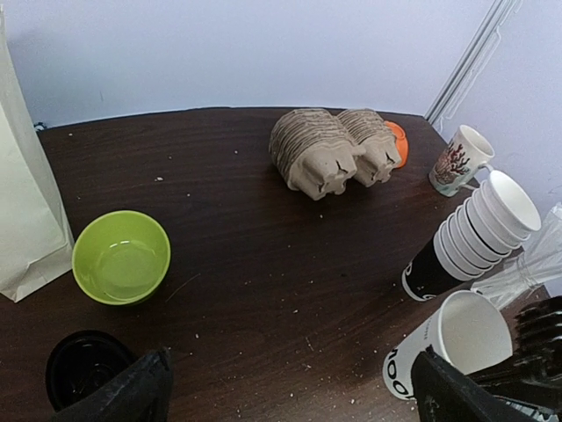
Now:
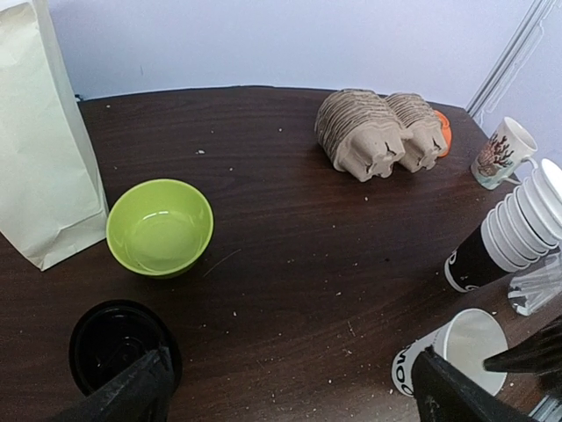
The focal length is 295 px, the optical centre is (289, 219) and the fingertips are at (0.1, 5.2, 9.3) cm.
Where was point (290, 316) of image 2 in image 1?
[249, 335]
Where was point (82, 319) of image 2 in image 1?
[55, 348]
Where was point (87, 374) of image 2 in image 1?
[63, 400]
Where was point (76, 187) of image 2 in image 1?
[41, 225]
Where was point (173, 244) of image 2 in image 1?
[135, 273]
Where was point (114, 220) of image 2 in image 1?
[79, 252]
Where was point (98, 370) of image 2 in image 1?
[73, 396]
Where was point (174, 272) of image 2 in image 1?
[137, 300]
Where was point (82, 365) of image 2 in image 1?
[58, 392]
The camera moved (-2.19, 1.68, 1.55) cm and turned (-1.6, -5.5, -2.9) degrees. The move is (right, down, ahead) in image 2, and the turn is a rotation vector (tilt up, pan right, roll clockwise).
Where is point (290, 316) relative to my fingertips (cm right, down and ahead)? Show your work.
Match in image 1: (249, 335)
Lens distortion: too large to triangulate
Estimated depth ≈ 30.9 cm
Right of the camera ≈ 0.1 cm
Down from the camera ≈ 10.5 cm
Offset = (right, down, depth) - fingertips = (0.1, 10.5, 30.9) - (0.1, 5.2, 9.3) = (0.0, 5.3, 21.6) cm
Between the fingers? no
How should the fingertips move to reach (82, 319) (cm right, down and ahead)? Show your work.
Match in image 1: (55, 348)
Lens distortion: too large to triangulate
Estimated depth ≈ 18.5 cm
Right of the camera ≈ -16.4 cm
Down from the camera ≈ 7.9 cm
Offset = (right, down, depth) - fingertips = (-16.4, 7.9, 18.5) - (0.1, 5.2, 9.3) = (-16.5, 2.7, 9.2) cm
Between the fingers? no
